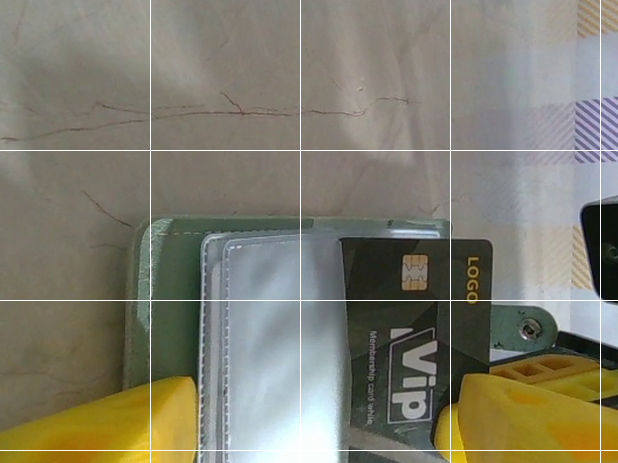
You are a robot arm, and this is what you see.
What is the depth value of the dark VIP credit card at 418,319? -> It's 141 millimeters away.
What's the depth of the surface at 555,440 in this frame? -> About 66 millimeters.
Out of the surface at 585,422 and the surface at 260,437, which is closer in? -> Looks like the surface at 585,422.
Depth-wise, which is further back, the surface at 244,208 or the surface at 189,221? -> It's the surface at 244,208.
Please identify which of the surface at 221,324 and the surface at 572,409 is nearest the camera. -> That would be the surface at 572,409.
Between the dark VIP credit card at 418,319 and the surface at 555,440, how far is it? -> Roughly 75 millimeters in a straight line.
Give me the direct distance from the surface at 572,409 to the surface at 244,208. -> 83 millimeters or so.
